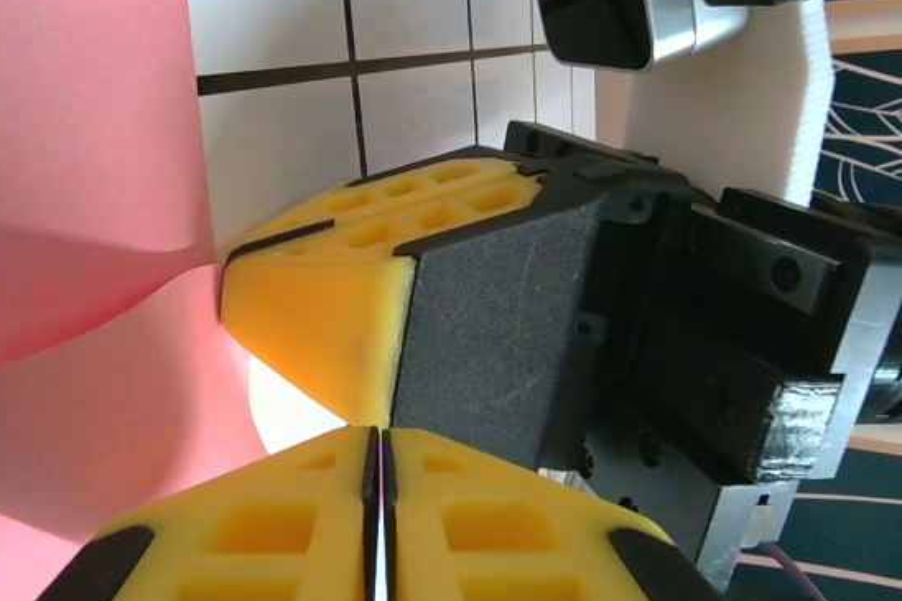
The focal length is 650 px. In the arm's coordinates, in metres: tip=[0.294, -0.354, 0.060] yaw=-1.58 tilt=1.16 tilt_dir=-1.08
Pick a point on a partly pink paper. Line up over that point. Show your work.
Partly pink paper: pixel (30, 191)
Spot straight below the gripper: (128, 408)
Offset right in the image ≈ -0.019 m
Offset up in the image ≈ 0.038 m
Image right, in the arm's axes = (cos(yaw), sin(yaw)) = (cos(-1.58), sin(-1.58)) = (-0.009, -1.000)
Image up, in the arm's axes = (-sin(yaw), cos(yaw)) = (1.000, -0.009)
Move = offset right × image right + offset up × image up = -0.019 × (-0.009, -1.000) + 0.038 × (1.000, -0.009) = (0.038, 0.019) m
Target = tip + move = (0.294, -0.354) + (0.038, 0.019) = (0.332, -0.335) m
Distance to move = √(0.038² + 0.019²) = 0.042 m
Lined up before moving (within 0.02 m)? 0.042 ≥ 0.02, so no
